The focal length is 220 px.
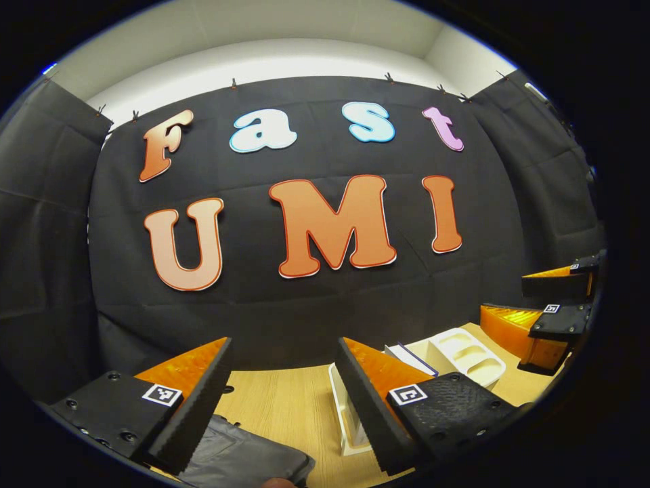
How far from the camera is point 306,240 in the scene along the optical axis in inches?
22.89

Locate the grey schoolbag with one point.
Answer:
[245,458]

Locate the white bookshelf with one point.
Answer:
(463, 352)

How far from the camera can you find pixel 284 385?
436mm

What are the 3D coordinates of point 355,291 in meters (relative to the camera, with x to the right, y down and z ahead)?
(0.093, 0.156, 0.626)

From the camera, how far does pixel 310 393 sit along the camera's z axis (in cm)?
39.9

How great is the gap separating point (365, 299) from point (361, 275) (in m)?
0.09

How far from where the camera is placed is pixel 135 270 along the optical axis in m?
0.53

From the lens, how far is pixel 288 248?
1.885ft

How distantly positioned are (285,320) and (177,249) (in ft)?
1.35

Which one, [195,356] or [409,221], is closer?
[195,356]

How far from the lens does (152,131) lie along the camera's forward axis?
50.8cm

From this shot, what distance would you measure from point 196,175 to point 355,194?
0.48m

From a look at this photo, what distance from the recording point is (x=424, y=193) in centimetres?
63.0

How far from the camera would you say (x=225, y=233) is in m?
0.56

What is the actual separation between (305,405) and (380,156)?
78.3cm

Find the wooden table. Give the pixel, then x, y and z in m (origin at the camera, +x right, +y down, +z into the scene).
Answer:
(284, 400), at (-0.069, 0.409, 0.372)

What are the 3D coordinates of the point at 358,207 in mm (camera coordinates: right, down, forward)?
(98, -116, 608)
